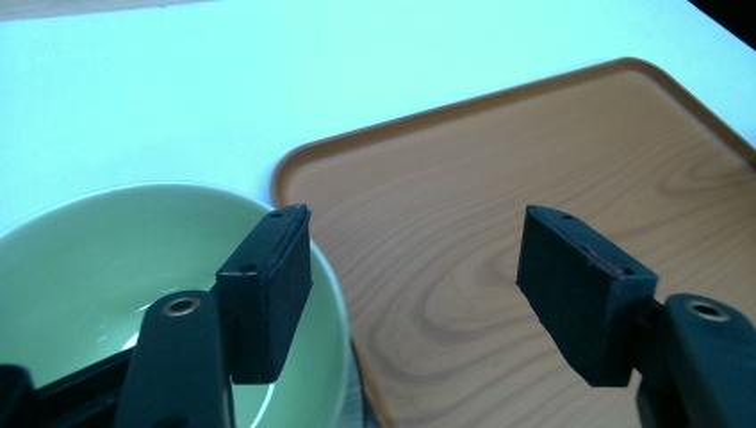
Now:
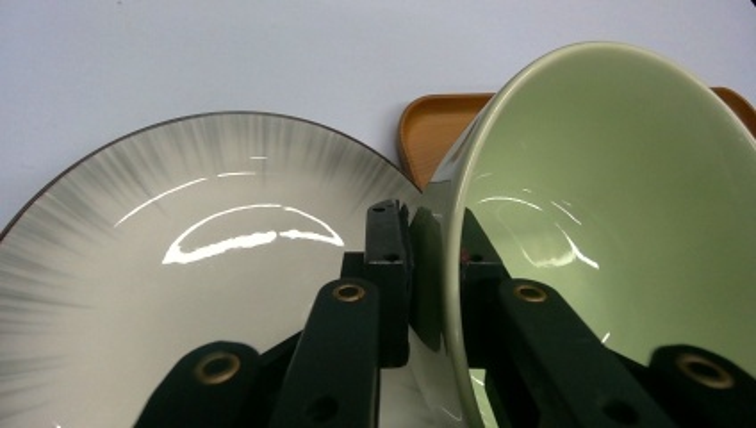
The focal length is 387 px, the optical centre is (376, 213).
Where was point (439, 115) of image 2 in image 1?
[322, 159]
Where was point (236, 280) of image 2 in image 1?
hidden
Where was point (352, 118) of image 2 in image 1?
[227, 187]
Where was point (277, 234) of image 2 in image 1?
hidden
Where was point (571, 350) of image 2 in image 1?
on the gripper
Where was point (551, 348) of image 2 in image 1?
on the gripper
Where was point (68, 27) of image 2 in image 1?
out of view
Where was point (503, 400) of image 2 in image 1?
on the gripper
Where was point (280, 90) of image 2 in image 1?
[147, 178]
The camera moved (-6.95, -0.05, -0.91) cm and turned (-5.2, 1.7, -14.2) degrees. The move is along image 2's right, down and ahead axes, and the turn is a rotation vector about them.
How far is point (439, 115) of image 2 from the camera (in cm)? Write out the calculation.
Match in image 1: (322, 159)
Lens distortion: small
Without the rotation = (322, 159) rotated by (5.2, -1.7, 14.2) degrees = (329, 109)
Parallax in x = 329 - 439 = -110 px
Pixels from centre = 329 - 376 = -47 px
Depth = (focal length × move right - pixels from centre × move ahead) / parallax = (387 × (-6.95) - (-47) × (-0.91)) / (-110) = (-2689.65 - 42.77) / (-110) = -2732.42 / (-110) = 24.8 cm
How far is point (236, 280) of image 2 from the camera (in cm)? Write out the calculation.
Match in image 1: hidden, so can't triangulate
Estimated depth ≈ 17.0 cm
